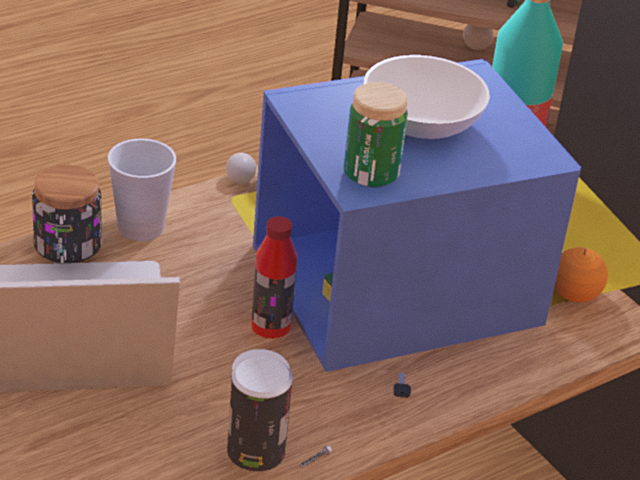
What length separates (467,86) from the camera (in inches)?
74.73

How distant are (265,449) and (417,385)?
0.245 m

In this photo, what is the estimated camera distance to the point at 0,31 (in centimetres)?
391.2

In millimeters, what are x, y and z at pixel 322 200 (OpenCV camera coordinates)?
(3, -52, 2041)

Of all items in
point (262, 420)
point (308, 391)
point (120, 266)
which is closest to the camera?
point (262, 420)

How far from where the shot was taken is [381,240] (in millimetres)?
1773

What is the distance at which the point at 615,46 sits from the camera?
7.841ft

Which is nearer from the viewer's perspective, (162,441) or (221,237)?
(162,441)

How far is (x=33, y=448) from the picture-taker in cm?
173.2

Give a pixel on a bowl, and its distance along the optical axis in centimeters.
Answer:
(434,94), 191.5 centimeters

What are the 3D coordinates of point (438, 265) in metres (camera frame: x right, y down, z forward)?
(0.140, 0.030, 1.834)

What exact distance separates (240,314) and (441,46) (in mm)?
1353

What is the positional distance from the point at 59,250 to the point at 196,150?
161.1 cm

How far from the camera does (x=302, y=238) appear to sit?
2061 millimetres

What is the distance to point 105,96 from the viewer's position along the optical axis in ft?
12.190

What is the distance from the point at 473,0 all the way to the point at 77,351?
1.522 m

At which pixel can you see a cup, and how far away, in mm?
[141,186], 1976 mm

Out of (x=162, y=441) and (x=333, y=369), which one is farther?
(x=333, y=369)

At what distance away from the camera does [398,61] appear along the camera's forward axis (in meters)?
1.906
